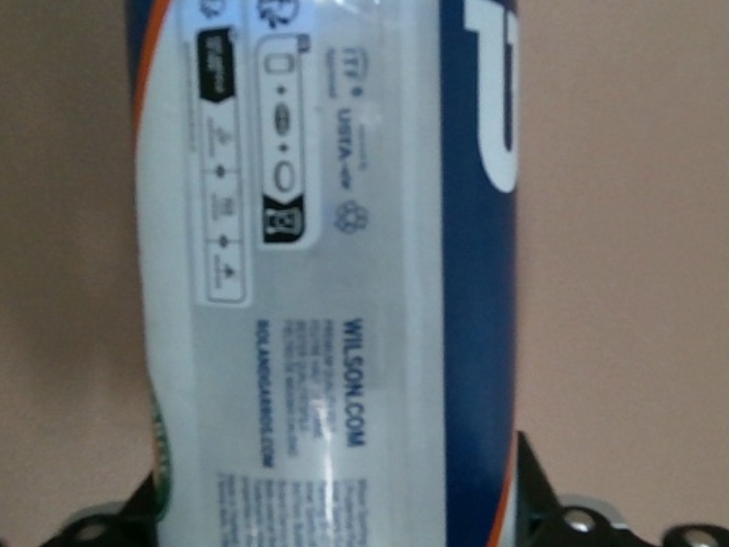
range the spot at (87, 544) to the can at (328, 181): 80 millimeters
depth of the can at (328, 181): 87 millimeters
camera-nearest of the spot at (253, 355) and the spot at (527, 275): The spot at (253, 355)
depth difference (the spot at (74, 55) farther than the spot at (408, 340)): 83 millimeters
